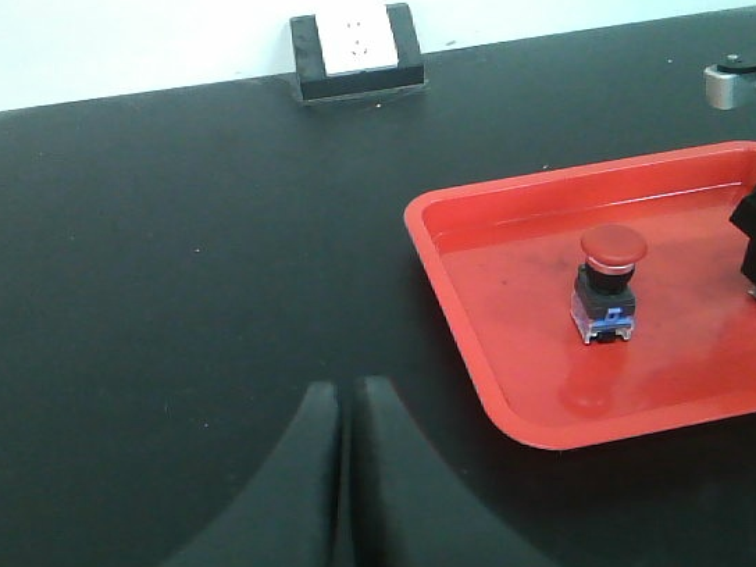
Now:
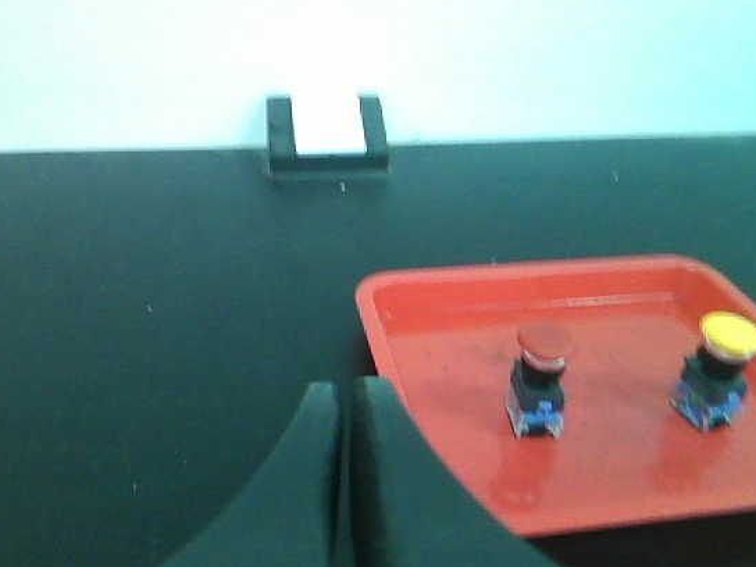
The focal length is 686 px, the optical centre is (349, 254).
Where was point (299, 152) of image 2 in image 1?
[329, 72]
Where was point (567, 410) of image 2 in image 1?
[638, 312]
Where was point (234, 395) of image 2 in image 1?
[291, 327]
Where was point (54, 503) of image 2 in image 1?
[130, 446]
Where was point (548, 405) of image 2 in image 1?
[617, 309]
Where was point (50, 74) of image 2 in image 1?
[68, 20]
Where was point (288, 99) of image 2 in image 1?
[312, 18]
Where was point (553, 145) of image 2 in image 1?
[599, 35]
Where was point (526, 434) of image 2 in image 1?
[594, 340]
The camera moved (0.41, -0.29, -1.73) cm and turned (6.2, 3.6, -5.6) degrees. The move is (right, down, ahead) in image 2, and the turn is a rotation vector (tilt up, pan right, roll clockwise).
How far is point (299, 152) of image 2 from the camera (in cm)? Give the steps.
Same point in image 1: (329, 72)
Lens distortion: small
Without the rotation = (329, 72) rotated by (-6.2, -3.6, 5.6) degrees = (301, 146)
Parallax in y = 146 - 152 = -6 px, too small to triangulate
Depth by eye ≈ 81.8 cm
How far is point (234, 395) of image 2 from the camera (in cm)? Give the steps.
Same point in image 1: (291, 327)
Lens distortion: small
Without the rotation = (291, 327) rotated by (-6.2, -3.6, 5.6) degrees = (235, 396)
Parallax in x = 235 - 234 = 1 px, too small to triangulate
Depth by eye ≈ 50.1 cm
